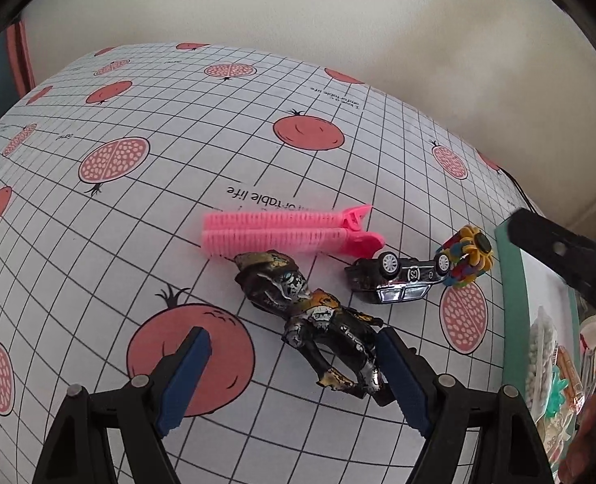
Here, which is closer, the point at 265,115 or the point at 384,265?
the point at 384,265

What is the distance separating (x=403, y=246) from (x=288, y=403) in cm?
13.7

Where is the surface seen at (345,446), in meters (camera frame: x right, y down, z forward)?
(0.027, 0.110, 0.101)

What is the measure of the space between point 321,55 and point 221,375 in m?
0.496

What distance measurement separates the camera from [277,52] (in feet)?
1.249

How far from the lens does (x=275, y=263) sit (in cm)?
11.6

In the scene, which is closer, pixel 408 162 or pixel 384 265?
pixel 384 265

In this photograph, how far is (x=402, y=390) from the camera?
74mm

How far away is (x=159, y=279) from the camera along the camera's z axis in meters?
0.127

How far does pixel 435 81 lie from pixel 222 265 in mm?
465

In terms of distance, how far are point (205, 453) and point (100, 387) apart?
0.222 ft

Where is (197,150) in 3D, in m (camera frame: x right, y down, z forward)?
(-0.081, -0.077, 0.184)

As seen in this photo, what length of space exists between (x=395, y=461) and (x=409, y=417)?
81mm

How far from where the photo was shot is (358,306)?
0.480 ft

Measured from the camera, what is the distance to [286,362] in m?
0.121

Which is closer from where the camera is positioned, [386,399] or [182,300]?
[386,399]

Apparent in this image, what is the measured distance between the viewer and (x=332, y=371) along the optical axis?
9.9 centimetres

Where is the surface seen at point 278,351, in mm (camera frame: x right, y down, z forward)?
(-10, 58, 123)

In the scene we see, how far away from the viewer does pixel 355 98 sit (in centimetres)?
30.0

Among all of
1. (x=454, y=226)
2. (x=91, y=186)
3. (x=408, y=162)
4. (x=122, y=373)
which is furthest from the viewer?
(x=408, y=162)

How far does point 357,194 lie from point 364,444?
179mm

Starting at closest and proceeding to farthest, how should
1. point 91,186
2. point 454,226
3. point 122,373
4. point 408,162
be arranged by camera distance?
1. point 122,373
2. point 91,186
3. point 454,226
4. point 408,162

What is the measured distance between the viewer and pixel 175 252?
138 millimetres
